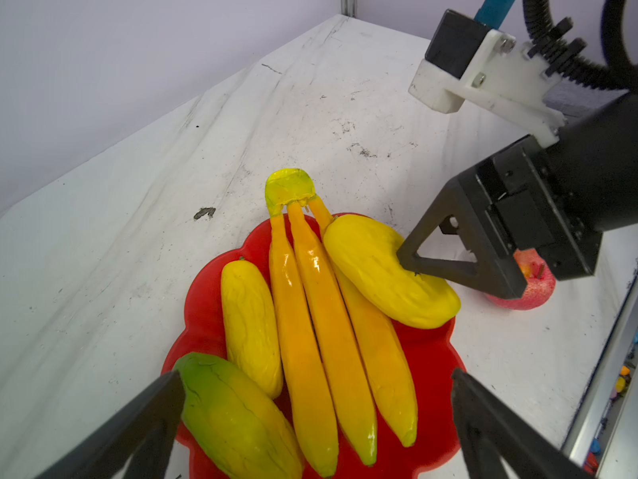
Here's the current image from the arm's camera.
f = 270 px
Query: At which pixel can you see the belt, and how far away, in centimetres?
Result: not in view
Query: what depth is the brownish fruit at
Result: not in this picture
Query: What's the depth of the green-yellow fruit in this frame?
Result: 18.8 cm
